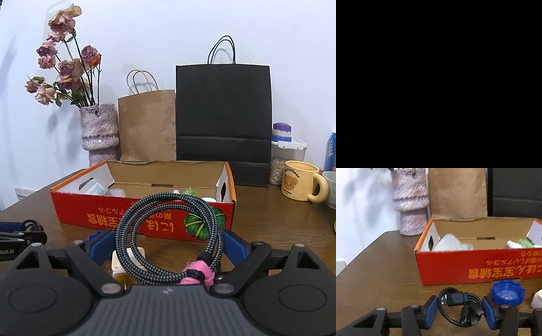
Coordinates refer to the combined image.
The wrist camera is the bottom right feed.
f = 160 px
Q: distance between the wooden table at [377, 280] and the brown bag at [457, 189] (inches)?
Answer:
15.5 inches.
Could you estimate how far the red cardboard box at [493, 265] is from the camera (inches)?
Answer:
10.2 inches.
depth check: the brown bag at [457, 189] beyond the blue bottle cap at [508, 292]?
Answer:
Yes.
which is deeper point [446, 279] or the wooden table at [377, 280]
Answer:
The wooden table at [377, 280].
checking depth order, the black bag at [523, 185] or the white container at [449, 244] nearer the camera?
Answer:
The white container.
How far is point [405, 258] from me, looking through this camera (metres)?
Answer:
0.405 metres.
